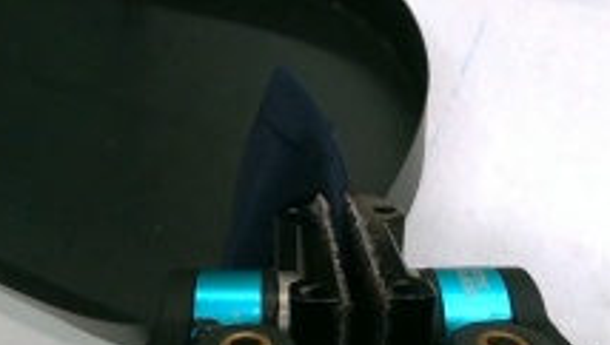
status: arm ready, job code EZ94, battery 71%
### Of pixel (437,343) and pixel (588,18), which sits deeper in the scene? Use a full sentence.
Between pixel (437,343) and pixel (588,18), the more distant from the lens is pixel (588,18).

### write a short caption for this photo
gripper holding dark fabric by a tray

### Depth reading at pixel (166,41)? Tell me briefly.
The distance from the camera to pixel (166,41) is 25.3 centimetres.

### Guess how far the black tray seen at (21,109) is from the lens. Use a full sentence.
The depth of the black tray seen at (21,109) is 24.5 centimetres.

### distance from the black tray seen at (21,109) to pixel (391,126)? Use a full sentence.
Between the black tray seen at (21,109) and pixel (391,126), the distance is 14.7 centimetres.

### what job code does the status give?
the job code is EZ94.

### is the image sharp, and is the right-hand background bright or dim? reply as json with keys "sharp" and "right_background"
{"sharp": false, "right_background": "bright"}

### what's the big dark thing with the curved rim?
a black tray

